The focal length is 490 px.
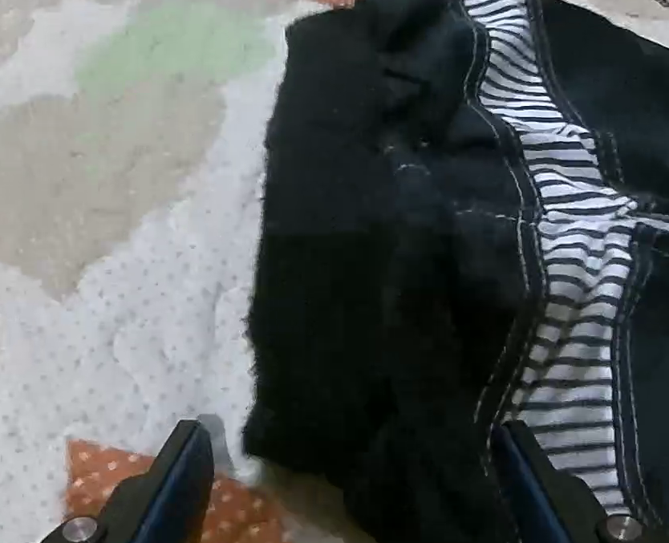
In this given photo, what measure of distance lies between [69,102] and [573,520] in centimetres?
23.0

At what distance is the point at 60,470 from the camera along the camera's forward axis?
0.11 m

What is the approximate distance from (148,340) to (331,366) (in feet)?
0.18

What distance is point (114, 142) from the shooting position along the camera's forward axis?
17.3 centimetres

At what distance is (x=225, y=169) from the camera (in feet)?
0.55

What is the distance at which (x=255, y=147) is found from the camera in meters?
0.17

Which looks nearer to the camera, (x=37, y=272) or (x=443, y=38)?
(x=37, y=272)

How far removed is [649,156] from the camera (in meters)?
0.16

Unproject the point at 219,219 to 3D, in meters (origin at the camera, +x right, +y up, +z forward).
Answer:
(-0.037, 0.017, 0.154)

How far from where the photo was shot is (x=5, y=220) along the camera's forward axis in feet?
0.50

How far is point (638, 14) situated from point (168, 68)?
32.3 cm

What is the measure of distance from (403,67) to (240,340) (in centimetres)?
11.2

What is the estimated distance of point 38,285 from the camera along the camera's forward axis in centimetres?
13.7

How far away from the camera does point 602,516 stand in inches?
2.72

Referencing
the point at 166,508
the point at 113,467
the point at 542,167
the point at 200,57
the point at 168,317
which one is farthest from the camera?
the point at 200,57

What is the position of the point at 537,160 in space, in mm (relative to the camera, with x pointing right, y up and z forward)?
(70, 39, 157)

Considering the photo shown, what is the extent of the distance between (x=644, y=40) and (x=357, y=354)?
0.23 meters

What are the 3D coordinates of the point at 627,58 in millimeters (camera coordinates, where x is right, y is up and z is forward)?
(142, 107, 195)

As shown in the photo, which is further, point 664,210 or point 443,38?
point 443,38

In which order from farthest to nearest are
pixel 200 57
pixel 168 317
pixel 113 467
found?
pixel 200 57 → pixel 168 317 → pixel 113 467

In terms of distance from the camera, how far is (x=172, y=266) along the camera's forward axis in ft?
0.47

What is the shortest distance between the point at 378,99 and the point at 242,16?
0.384 ft

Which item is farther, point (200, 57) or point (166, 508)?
point (200, 57)
